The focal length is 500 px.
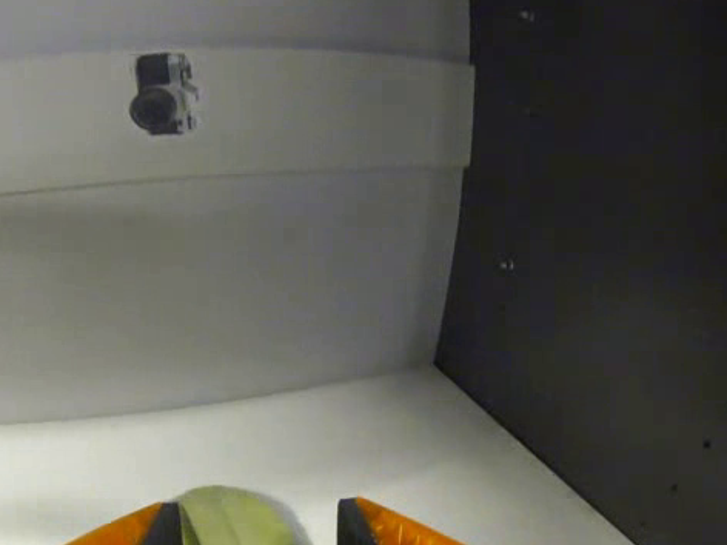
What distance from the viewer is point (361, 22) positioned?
244 millimetres

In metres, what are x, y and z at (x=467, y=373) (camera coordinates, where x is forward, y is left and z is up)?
(0.335, -0.075, -0.079)

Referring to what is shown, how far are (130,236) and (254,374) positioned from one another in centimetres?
13.0

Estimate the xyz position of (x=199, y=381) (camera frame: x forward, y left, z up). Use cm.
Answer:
(28.7, 10.0, -7.8)

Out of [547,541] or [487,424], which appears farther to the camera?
[487,424]

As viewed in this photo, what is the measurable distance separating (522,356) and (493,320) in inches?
1.36

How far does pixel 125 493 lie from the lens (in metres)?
0.209

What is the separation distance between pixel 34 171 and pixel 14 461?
0.188 m

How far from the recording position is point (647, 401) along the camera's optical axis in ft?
0.649

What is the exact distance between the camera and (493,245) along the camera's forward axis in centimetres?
29.8

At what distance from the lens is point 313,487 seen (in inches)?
9.31

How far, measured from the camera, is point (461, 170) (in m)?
0.308

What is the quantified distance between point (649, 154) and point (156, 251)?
24.8 cm

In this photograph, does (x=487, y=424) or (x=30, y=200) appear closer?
(x=30, y=200)

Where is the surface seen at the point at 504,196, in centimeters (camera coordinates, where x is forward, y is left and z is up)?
(28.3, -8.5, 5.0)

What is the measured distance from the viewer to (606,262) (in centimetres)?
22.1

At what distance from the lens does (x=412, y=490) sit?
0.240 m

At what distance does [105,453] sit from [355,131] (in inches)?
9.98

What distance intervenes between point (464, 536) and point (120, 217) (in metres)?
0.252

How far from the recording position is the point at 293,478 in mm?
242

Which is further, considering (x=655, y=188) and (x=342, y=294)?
(x=342, y=294)
